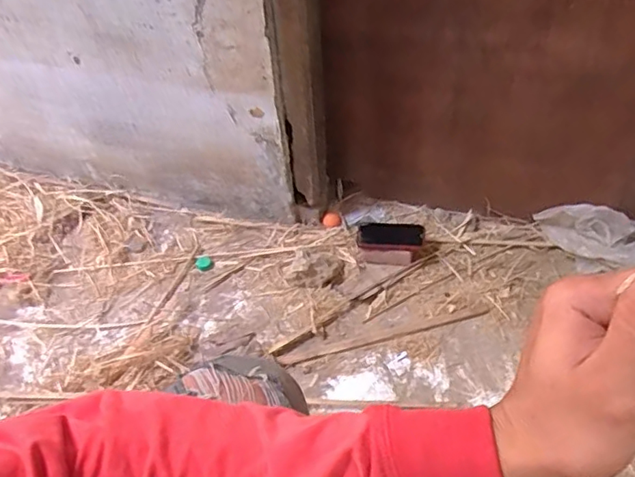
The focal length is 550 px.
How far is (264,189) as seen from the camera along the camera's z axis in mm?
1143

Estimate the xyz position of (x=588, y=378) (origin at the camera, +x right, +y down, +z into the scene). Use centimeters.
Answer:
(11.3, 5.8, 22.3)

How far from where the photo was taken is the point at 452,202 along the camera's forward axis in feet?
3.800

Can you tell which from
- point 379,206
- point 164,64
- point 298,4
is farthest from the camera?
point 379,206

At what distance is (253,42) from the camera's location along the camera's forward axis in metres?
0.898

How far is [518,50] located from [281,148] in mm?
448

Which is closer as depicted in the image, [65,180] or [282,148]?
[282,148]

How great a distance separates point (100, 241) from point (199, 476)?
1.002 metres

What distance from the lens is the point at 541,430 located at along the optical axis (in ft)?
0.790

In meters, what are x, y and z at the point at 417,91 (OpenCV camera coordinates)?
(0.188, -0.277, 1.031)

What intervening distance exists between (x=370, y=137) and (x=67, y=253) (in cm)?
69.5

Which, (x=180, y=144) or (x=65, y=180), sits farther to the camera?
(x=65, y=180)

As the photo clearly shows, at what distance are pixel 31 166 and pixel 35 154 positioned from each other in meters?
0.059

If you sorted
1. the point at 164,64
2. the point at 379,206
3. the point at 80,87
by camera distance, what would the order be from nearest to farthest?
the point at 164,64 < the point at 80,87 < the point at 379,206

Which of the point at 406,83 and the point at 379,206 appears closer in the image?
the point at 406,83

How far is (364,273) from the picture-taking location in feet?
3.580

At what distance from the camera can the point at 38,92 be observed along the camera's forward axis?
1.144 m

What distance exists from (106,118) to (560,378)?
43.41 inches

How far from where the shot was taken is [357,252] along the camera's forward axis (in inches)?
43.57

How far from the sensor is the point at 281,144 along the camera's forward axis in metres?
1.038

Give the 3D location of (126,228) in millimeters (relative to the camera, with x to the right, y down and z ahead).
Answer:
(-421, -21, 1218)

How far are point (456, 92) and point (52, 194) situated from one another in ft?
3.051

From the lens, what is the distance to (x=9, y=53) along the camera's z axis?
3.584 ft
